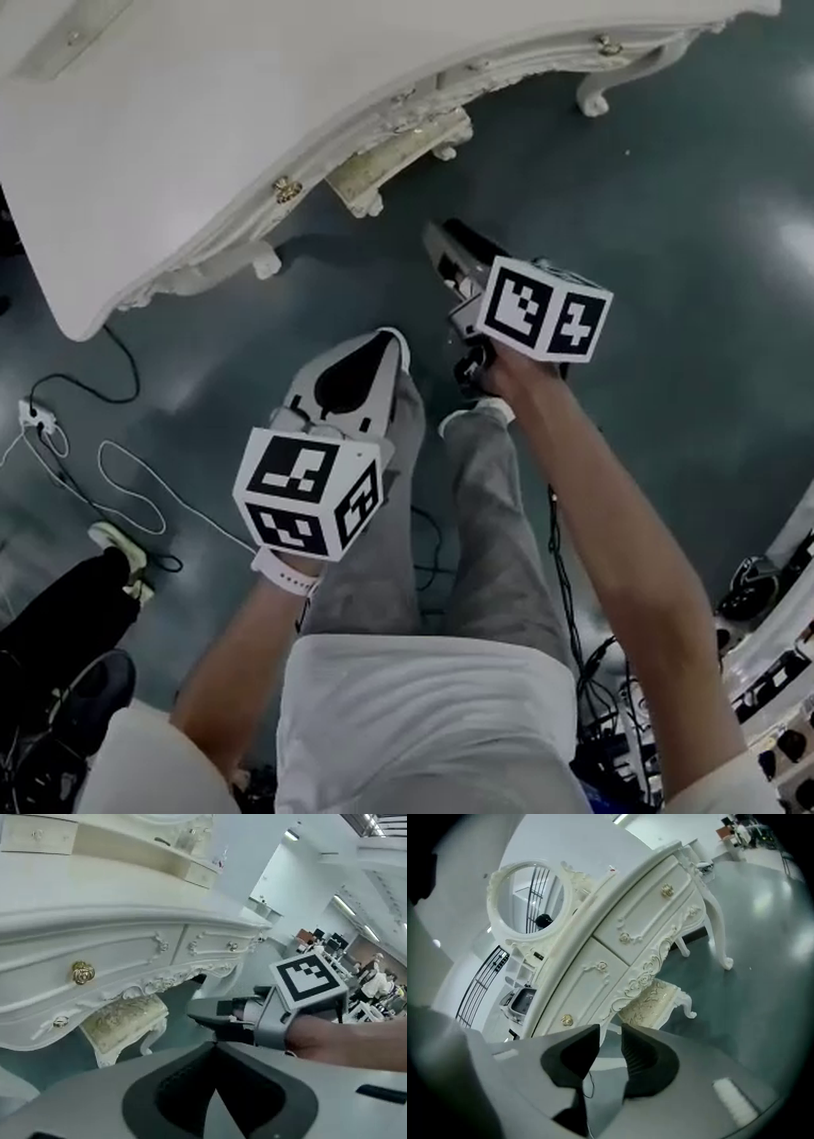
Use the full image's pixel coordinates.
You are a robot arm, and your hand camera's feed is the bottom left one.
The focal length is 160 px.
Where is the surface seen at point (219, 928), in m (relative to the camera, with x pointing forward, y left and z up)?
(0.413, -0.040, 0.130)

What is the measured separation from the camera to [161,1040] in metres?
0.880

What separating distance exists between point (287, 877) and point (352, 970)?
371.2 cm

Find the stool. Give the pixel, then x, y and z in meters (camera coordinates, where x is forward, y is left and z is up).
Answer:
[128,1019], at (0.467, 0.229, -0.133)

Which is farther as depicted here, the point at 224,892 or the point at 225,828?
the point at 224,892

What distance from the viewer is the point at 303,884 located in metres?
3.160

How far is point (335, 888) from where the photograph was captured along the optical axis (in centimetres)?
312.5

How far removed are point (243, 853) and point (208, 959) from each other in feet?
2.266

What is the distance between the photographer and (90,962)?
0.715 feet

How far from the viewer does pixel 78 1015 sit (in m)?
0.260

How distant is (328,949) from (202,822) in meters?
6.429

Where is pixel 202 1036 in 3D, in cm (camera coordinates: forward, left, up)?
(101.2, 1.3, -38.9)

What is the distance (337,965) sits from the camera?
440.4cm

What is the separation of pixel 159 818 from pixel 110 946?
1.703 feet

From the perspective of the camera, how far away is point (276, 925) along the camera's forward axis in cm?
384.9

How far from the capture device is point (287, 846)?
8.784 feet

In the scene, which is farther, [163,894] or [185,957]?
[185,957]

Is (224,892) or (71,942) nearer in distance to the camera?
(71,942)
